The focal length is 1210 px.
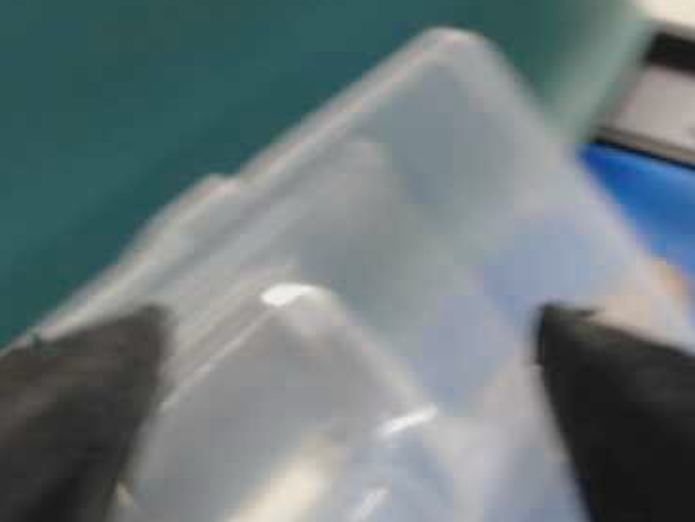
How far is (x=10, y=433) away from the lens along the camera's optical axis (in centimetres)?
11.4

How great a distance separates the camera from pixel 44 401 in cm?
12.3

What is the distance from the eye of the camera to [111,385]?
5.66 inches

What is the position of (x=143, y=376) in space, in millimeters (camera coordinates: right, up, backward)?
(-27, -15, -162)

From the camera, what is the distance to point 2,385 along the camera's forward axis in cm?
12.4

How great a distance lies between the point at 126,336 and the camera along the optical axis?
5.96 inches

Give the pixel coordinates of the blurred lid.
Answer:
(381, 467)

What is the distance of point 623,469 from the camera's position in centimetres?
13.5

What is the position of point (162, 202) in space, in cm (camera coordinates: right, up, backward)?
(-6.3, 2.0, -41.6)

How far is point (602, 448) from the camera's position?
14.0 centimetres

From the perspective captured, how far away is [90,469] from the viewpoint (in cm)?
14.2
